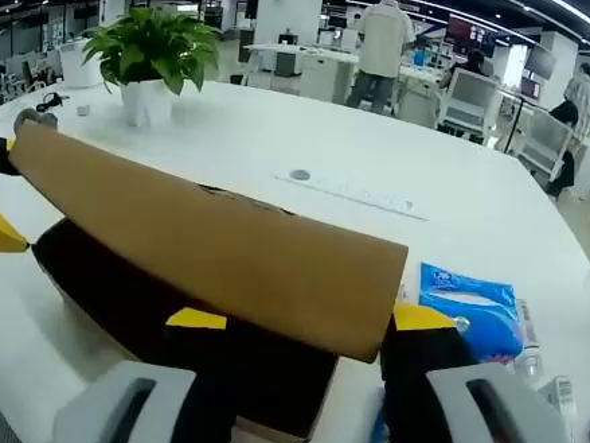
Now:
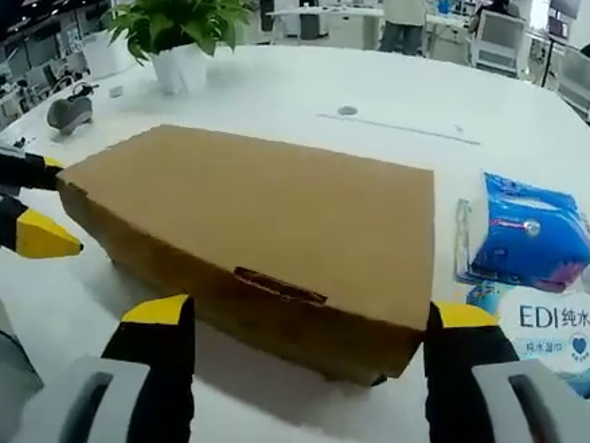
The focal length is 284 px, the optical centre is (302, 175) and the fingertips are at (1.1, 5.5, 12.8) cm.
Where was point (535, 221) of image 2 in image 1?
[464, 318]
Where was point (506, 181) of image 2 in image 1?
[442, 273]
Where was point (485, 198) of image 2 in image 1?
[417, 292]
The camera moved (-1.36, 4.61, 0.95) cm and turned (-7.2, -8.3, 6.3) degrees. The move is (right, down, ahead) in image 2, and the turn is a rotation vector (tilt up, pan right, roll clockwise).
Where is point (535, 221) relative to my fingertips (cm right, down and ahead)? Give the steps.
In image 1: (464, 318)
Lens distortion: too large to triangulate
Estimated depth ≈ 19.1 cm
Right of the camera ≈ 21.3 cm
Down from the camera ≈ 4.2 cm
Offset = (right, down, depth) − fingertips = (21.3, 4.2, 19.1) − (1.1, 5.5, 12.8) = (20.2, -1.3, 6.3) cm
Is that point where the fingertips would close? no
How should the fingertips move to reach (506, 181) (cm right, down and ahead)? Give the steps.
In image 1: (442, 273)
Lens distortion: too large to triangulate
Estimated depth ≈ 24.2 cm
Right of the camera ≈ 21.4 cm
Down from the camera ≈ 0.6 cm
Offset = (right, down, depth) − fingertips = (21.4, 0.6, 24.2) − (1.1, 5.5, 12.8) = (20.3, -4.9, 11.4) cm
Is that point where the fingertips would close? no
